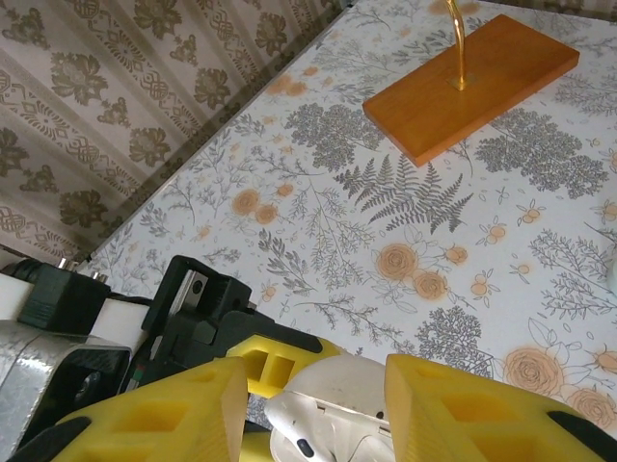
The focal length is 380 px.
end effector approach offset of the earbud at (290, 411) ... 10 mm
